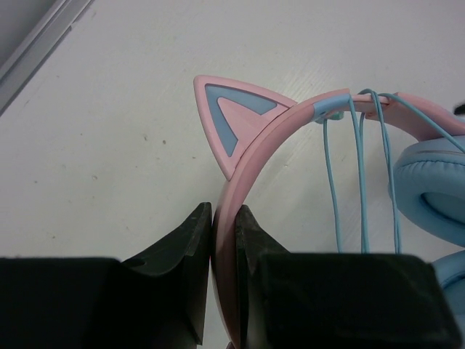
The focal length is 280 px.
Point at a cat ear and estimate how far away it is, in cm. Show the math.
Position in the image: (236, 109)
Edge pixels: (194, 82), (256, 136)
Apparent size = √((256 − 194)² + (136 − 82)²) = 82 px
Real size ≈ 3.9 cm
Distance = focal length × real size ÷ apparent size = 280 × 3.9 ÷ 82 = 13.3 cm
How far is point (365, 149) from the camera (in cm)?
39.9
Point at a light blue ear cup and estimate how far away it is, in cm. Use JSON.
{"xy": [430, 167], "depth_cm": 15.7}
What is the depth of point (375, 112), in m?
0.166
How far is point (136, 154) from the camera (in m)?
0.393
